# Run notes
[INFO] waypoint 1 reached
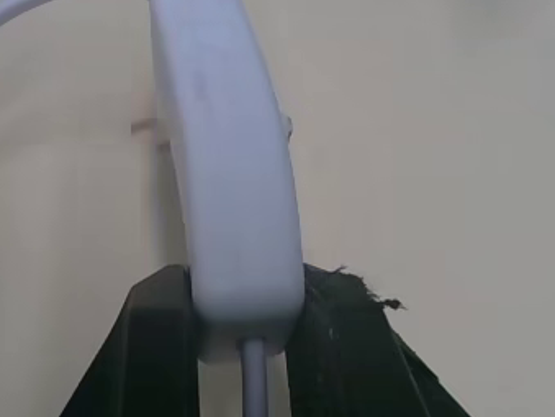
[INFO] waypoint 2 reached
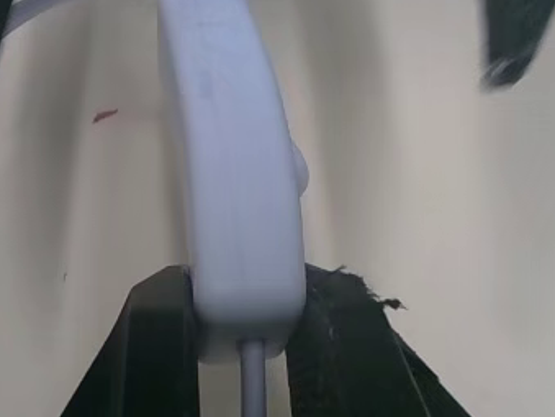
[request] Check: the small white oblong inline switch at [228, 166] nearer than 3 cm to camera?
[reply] No
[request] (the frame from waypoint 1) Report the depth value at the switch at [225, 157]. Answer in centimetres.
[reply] That's 8.2 cm.
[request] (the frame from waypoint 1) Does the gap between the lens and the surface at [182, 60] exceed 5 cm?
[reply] Yes
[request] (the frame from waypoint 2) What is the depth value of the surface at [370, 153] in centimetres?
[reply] Approximately 15.6 cm.
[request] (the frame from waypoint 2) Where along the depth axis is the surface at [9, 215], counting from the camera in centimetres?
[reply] It's 15.5 cm away.
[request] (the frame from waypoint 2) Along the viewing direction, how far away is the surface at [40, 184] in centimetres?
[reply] Approximately 15.9 cm.
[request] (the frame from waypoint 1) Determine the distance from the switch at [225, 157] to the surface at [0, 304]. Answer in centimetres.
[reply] Straight line: 7.4 cm.
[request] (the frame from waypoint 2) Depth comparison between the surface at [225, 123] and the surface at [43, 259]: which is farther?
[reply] The farther one is the surface at [43, 259].
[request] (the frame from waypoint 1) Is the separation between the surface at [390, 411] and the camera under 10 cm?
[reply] Yes
